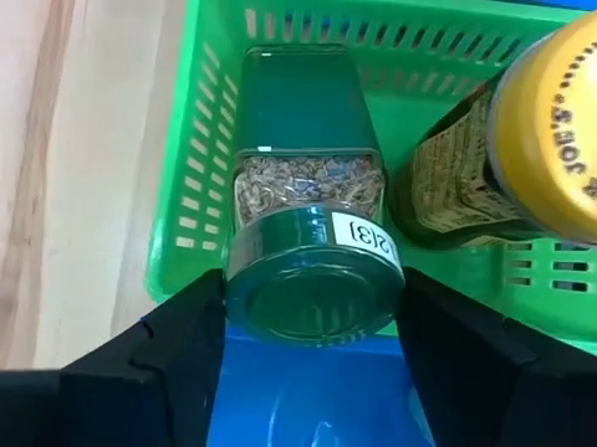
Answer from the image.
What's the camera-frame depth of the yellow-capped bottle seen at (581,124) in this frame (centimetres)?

8.1 cm

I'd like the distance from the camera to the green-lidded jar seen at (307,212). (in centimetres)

9.2 cm

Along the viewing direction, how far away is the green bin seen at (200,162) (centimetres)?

14.8 cm

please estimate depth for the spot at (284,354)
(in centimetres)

18.0 cm

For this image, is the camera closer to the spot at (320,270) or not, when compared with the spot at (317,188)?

Yes

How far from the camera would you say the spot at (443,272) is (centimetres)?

18.5 cm

